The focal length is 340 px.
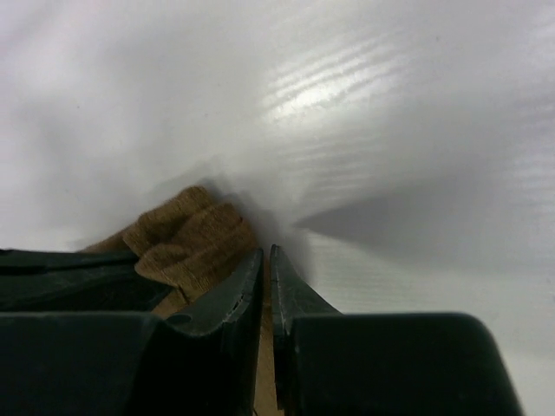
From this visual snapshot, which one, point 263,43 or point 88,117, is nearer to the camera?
point 263,43

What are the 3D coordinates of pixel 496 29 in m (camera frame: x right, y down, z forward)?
(0.064, -0.054, 0.101)

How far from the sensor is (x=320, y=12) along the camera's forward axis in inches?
4.71

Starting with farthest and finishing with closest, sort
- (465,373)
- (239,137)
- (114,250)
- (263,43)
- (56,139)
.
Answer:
(56,139) > (114,250) > (239,137) > (263,43) > (465,373)

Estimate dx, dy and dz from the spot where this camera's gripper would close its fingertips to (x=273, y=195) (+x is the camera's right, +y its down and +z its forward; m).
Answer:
(0.003, -0.026, 0.010)

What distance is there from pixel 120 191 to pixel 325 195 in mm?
131

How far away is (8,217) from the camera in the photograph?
0.942 feet

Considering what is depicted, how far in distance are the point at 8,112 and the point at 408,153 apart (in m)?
0.253

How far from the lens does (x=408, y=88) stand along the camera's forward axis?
0.385ft

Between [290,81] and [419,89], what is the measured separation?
48 millimetres

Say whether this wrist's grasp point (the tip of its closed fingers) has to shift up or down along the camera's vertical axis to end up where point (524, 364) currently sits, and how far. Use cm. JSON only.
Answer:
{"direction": "down", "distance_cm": 4.3}

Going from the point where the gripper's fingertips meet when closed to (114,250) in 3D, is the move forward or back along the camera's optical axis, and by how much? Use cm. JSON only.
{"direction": "forward", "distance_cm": 3.9}

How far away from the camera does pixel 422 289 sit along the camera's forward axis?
145 millimetres

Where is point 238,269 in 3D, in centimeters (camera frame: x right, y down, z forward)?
(-1.4, 2.0, 11.4)

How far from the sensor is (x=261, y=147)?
15.2 centimetres

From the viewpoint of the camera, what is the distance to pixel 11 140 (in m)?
0.237

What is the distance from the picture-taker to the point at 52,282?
0.147m

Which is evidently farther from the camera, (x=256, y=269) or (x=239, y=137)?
(x=239, y=137)

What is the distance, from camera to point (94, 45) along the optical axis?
6.70 inches

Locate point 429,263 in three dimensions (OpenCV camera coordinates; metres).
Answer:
(0.061, 0.022, 0.139)

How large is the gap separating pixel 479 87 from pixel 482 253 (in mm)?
61

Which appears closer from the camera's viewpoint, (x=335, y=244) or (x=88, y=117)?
(x=335, y=244)

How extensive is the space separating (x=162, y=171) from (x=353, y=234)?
0.347ft

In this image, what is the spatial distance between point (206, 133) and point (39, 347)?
0.456 ft

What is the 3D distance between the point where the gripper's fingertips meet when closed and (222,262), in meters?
0.023

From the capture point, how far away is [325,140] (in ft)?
0.452

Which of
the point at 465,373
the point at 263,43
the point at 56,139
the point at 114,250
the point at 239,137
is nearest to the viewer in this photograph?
the point at 465,373
